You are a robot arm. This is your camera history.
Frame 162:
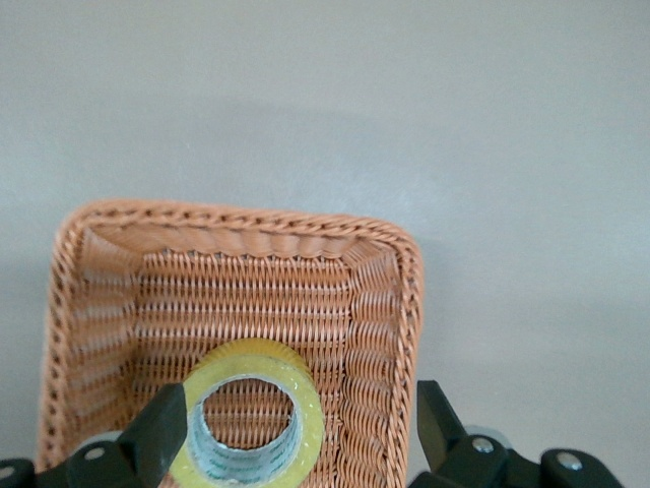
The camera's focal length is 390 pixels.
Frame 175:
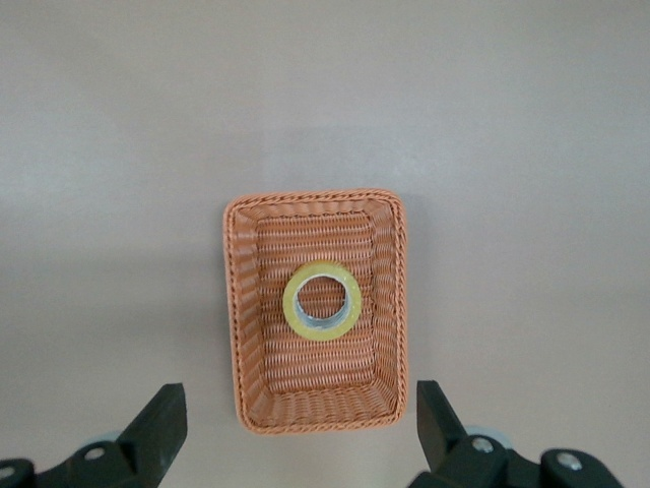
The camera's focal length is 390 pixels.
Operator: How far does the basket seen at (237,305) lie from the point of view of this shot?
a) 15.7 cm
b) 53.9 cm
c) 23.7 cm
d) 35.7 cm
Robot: b
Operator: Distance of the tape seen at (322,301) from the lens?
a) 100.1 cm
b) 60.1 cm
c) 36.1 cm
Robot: b
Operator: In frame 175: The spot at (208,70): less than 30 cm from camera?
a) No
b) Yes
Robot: a
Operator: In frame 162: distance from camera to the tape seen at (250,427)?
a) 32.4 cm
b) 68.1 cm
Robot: a
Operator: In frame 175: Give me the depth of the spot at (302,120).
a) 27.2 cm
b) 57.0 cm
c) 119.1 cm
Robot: b
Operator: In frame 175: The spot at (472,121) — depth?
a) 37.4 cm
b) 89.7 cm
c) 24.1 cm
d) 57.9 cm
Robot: d
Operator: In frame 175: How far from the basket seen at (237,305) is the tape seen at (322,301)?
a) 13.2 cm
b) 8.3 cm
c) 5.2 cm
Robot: a
